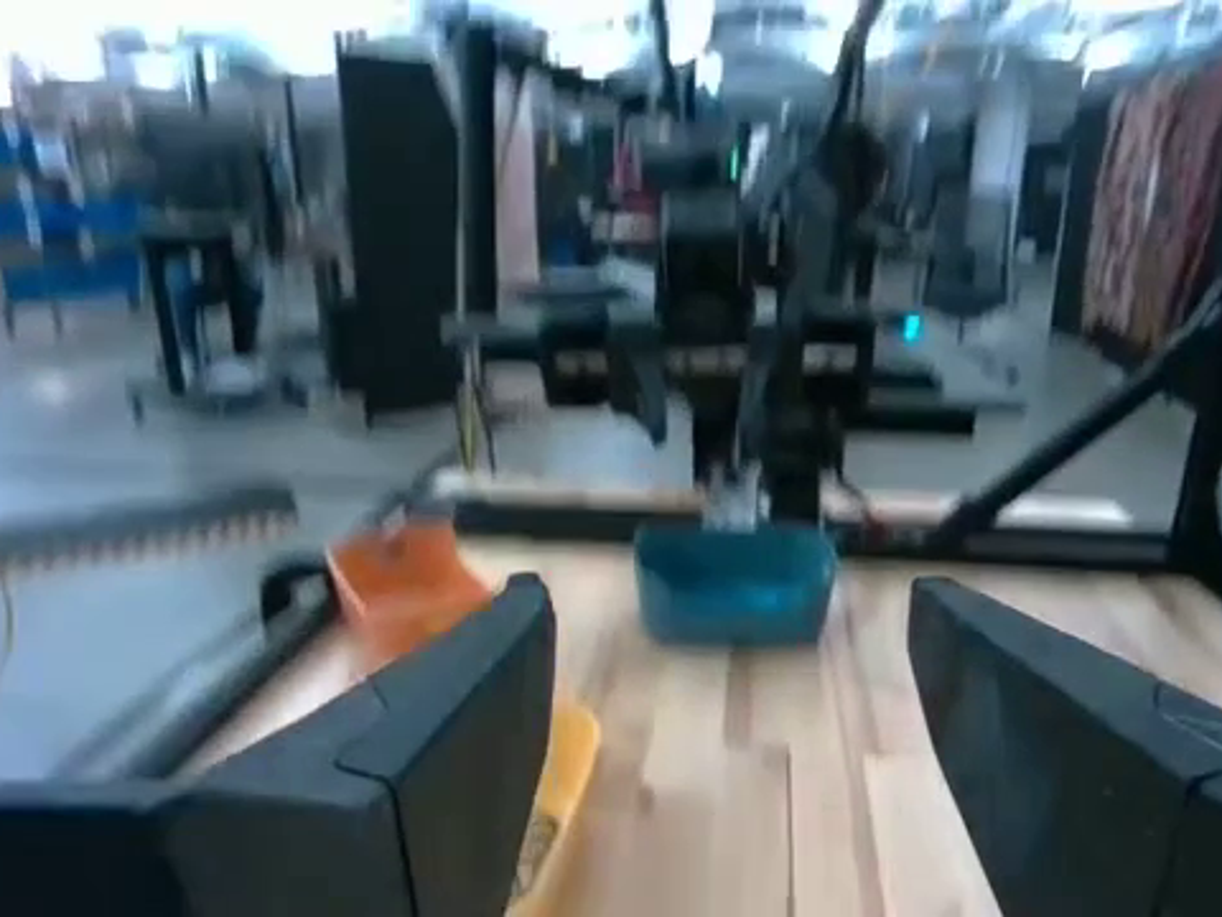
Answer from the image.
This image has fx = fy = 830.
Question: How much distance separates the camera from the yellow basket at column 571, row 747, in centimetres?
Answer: 45.1 centimetres

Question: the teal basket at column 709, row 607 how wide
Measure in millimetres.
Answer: 142 millimetres

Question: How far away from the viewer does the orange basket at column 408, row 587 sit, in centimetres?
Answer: 68.3 centimetres

